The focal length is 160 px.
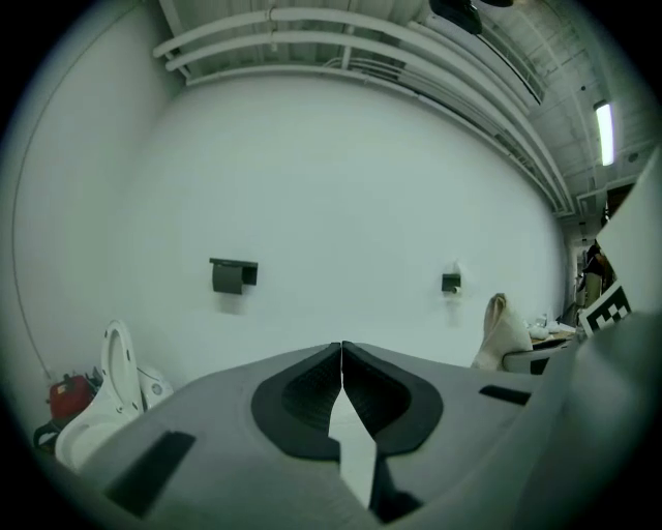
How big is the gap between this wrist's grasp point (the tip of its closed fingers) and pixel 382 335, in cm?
70.0

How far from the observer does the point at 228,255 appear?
2.056 ft

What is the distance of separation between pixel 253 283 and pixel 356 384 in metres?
0.659

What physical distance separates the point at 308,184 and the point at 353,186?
0.220 m

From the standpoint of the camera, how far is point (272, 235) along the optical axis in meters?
0.662

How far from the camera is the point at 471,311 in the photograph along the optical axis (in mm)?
806

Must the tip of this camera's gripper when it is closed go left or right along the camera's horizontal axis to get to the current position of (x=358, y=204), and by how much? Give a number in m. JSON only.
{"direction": "right", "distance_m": 0.108}

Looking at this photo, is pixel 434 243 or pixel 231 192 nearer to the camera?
pixel 231 192

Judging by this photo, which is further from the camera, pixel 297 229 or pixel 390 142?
pixel 390 142

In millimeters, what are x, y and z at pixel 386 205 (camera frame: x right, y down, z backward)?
(265, -306, -752)

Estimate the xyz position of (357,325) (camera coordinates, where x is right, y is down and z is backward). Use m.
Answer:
(0.105, 0.281, -0.692)

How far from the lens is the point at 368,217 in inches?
28.88

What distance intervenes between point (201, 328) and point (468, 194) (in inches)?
71.21

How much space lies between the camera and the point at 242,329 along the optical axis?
2.018 ft

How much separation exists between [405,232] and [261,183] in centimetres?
76.3

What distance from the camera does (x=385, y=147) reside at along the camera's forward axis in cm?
77.7

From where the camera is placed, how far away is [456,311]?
0.786 m

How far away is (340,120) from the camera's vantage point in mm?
746

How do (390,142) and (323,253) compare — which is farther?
(390,142)

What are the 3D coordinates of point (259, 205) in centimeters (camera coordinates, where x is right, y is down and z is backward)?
(-35.0, -27.6, -65.9)

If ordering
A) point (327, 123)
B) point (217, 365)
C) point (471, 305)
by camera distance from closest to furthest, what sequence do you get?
1. point (217, 365)
2. point (327, 123)
3. point (471, 305)

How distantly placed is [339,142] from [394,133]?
403 millimetres

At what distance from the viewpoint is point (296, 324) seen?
65.3 cm

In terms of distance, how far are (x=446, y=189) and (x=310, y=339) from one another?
1.175m

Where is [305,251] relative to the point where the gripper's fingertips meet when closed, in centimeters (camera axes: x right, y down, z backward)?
(-13.6, -11.5, -57.0)

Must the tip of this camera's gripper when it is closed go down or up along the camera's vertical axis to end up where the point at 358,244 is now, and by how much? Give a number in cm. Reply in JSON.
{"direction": "up", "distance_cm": 14.7}

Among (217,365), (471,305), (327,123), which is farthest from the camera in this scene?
(471,305)
